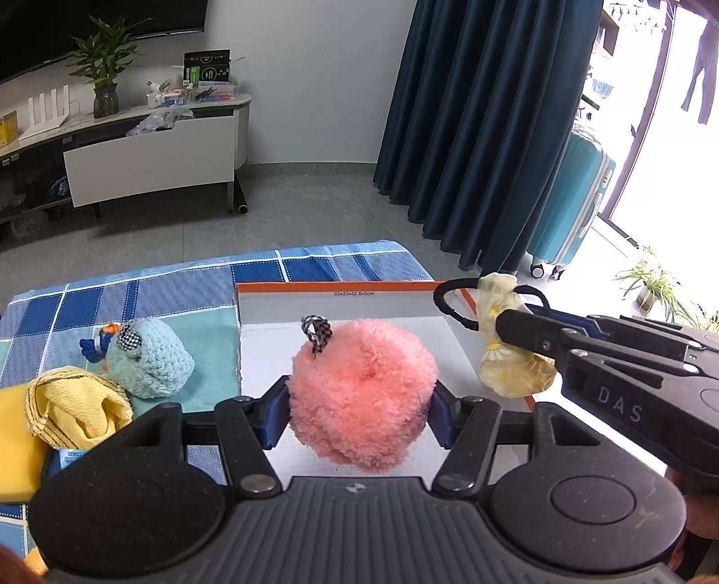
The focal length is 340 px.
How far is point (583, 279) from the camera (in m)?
1.331
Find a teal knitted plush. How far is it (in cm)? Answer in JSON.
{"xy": [148, 360], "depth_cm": 20.0}
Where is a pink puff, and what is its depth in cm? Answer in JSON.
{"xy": [358, 400], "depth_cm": 10.9}
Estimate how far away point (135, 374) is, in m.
0.201
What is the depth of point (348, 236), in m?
1.186
